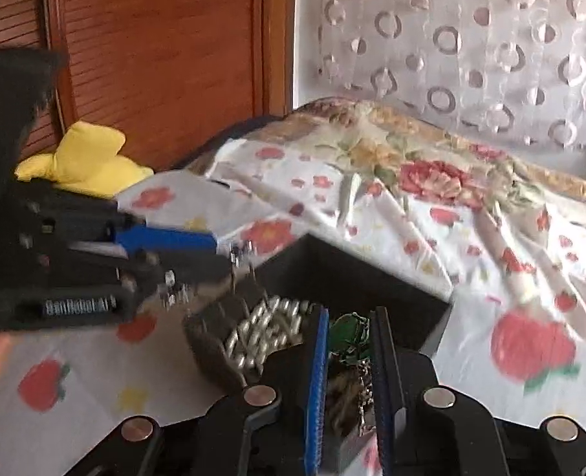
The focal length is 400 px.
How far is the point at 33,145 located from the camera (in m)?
0.764

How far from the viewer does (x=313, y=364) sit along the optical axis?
9.3 centimetres

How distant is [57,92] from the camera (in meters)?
0.740

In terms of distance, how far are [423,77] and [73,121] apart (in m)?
1.678

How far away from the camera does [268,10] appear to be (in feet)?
3.866

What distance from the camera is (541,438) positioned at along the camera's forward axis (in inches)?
2.34

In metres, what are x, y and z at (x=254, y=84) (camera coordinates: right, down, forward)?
(-0.142, -0.523, 1.298)

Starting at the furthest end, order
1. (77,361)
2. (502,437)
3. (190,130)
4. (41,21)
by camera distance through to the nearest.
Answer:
(190,130) > (41,21) > (77,361) > (502,437)

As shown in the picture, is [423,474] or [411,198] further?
[411,198]

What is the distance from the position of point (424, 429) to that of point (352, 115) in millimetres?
1287

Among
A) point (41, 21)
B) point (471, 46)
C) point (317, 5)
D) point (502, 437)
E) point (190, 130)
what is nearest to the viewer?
point (502, 437)

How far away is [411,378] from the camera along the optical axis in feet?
0.282

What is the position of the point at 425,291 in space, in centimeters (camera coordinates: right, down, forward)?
(8.8, 3.6, 25.4)

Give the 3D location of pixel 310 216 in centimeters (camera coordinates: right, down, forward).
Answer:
(3.3, -4.0, 74.8)

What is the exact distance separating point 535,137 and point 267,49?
4.431 ft

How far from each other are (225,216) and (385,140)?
88.1cm

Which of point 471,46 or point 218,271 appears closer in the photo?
point 218,271

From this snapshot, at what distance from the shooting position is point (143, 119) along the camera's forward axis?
3.234 feet

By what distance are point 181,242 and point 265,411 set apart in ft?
0.515

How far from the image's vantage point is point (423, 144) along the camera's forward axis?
3.965 feet

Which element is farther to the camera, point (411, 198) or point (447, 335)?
point (411, 198)

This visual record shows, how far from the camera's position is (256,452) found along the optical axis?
71 mm

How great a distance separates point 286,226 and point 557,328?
28.4 centimetres
